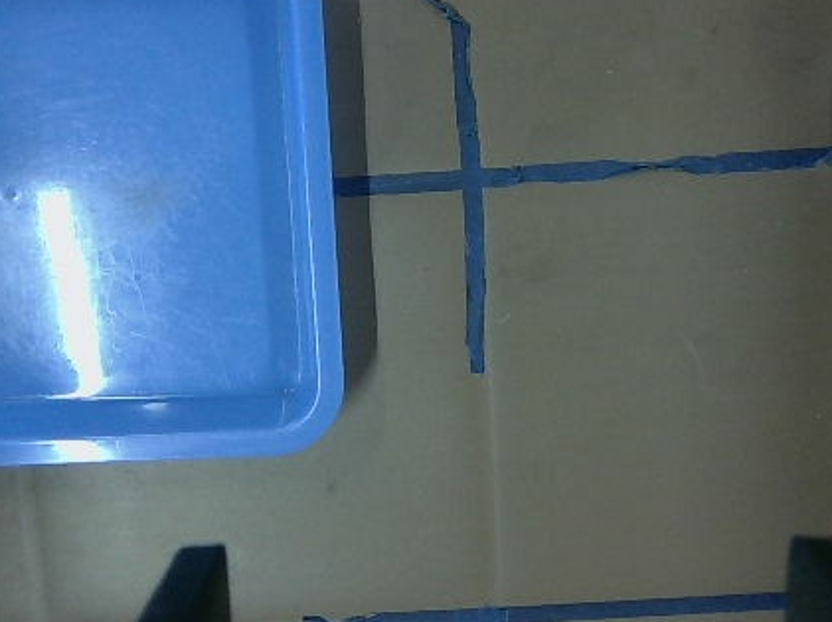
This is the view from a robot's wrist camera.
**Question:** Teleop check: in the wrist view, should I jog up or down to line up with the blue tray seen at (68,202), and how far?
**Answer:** Up: 0.044 m

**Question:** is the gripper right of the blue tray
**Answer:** Yes

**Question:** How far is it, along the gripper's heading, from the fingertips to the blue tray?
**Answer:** Roughly 0.312 m

